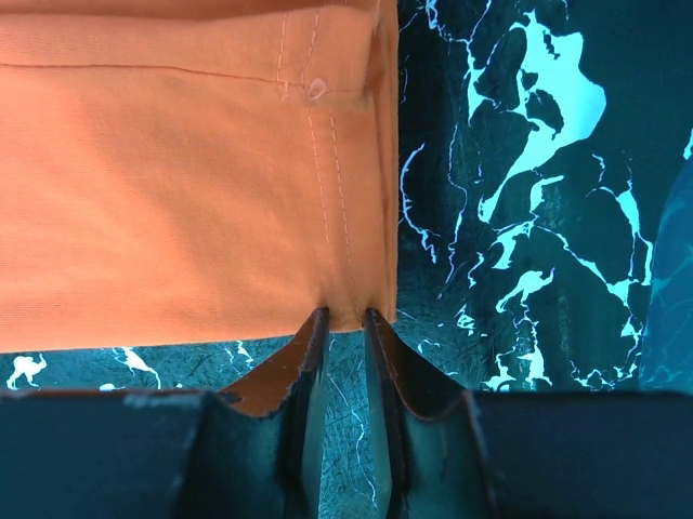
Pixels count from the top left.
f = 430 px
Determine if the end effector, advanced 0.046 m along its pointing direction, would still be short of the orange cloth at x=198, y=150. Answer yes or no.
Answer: No
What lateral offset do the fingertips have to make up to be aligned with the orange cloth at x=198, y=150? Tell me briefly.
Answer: 0.043 m left to line up with the orange cloth at x=198, y=150.
